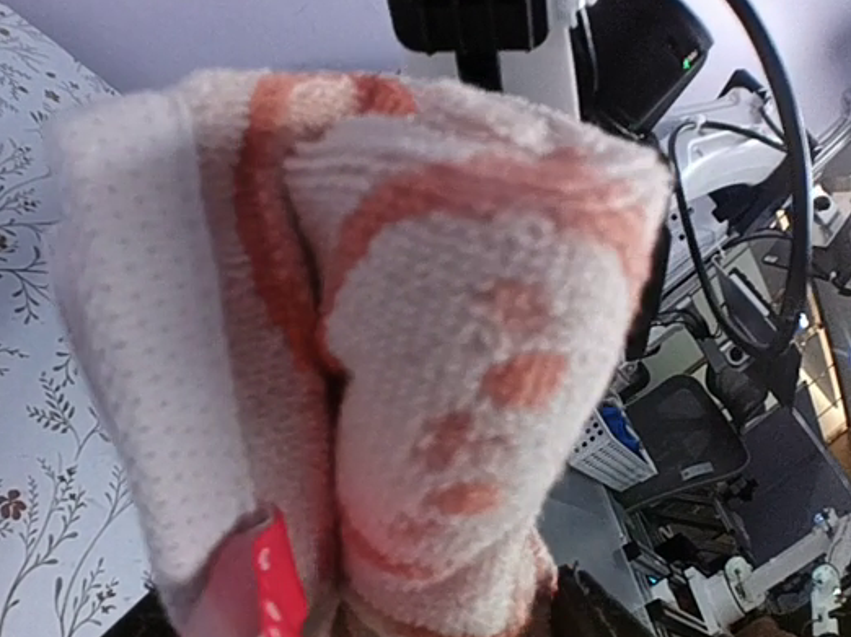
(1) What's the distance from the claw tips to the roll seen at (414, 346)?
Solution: About 2.7 inches.
